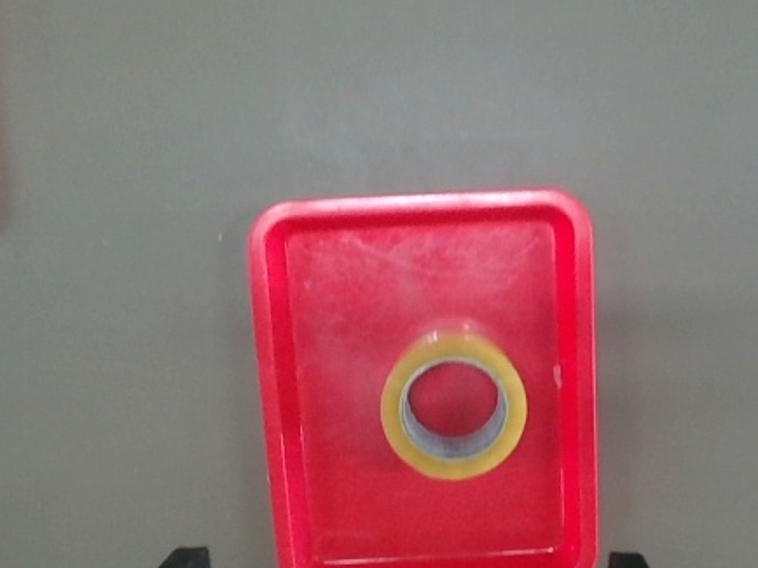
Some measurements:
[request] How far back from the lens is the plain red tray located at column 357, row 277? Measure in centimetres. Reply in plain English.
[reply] 55.5 centimetres, roughly.
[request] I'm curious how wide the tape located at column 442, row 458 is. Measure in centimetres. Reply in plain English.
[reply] Around 11.2 centimetres across.
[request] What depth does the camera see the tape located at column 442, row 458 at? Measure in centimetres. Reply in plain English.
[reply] Roughly 52.7 centimetres.
